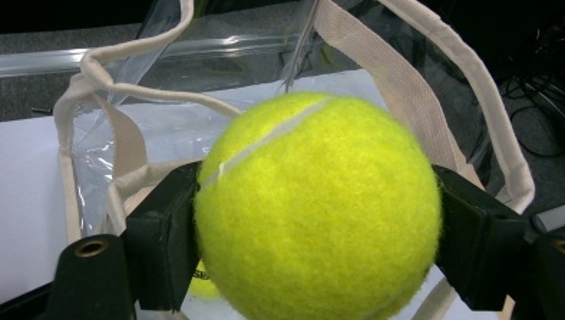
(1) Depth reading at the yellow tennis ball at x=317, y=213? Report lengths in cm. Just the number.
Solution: 6.7
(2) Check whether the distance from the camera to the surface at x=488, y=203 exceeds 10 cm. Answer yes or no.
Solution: No.
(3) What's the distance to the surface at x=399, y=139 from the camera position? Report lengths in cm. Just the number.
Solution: 7.6
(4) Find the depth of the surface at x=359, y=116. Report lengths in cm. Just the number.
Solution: 7.6
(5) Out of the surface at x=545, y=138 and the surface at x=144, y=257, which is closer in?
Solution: surface at x=144, y=257
